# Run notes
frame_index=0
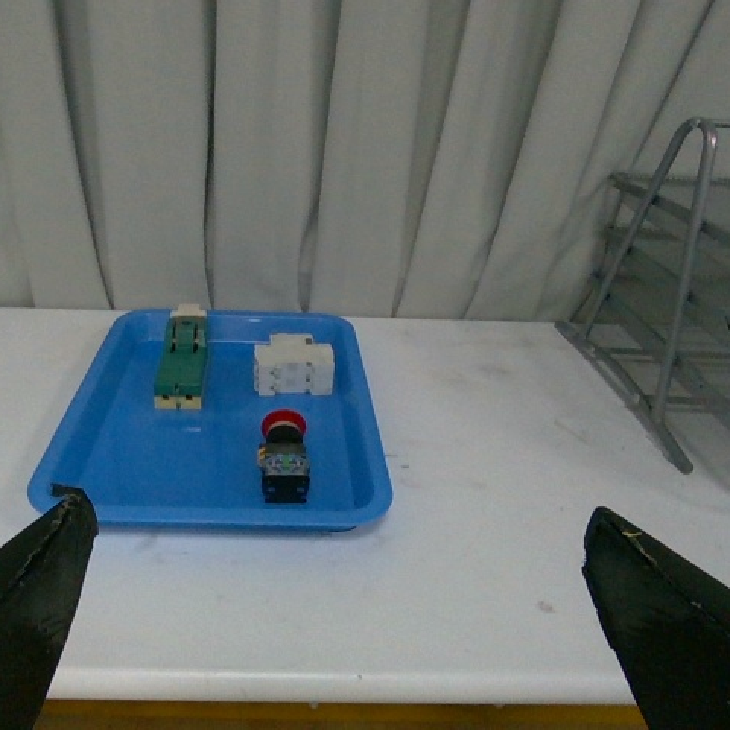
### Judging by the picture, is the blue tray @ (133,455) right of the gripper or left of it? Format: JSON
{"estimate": "left"}

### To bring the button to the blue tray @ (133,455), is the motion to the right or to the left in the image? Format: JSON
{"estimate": "left"}

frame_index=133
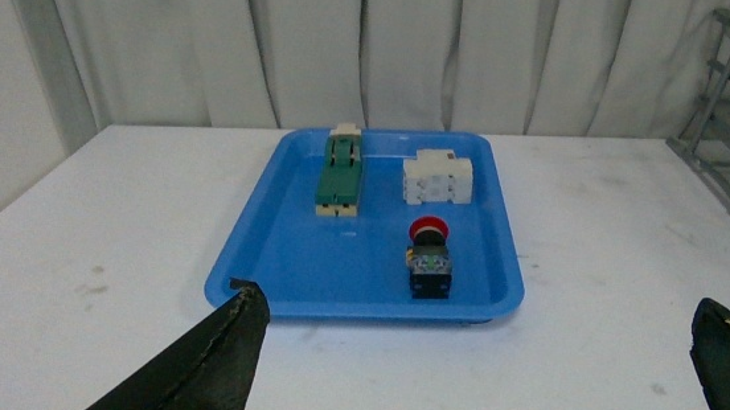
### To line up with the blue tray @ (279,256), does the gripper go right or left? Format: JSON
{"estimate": "left"}

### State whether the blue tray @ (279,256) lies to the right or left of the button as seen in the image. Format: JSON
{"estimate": "left"}

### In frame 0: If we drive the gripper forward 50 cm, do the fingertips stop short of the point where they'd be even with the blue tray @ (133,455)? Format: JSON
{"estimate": false}

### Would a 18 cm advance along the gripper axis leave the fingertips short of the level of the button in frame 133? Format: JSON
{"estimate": true}

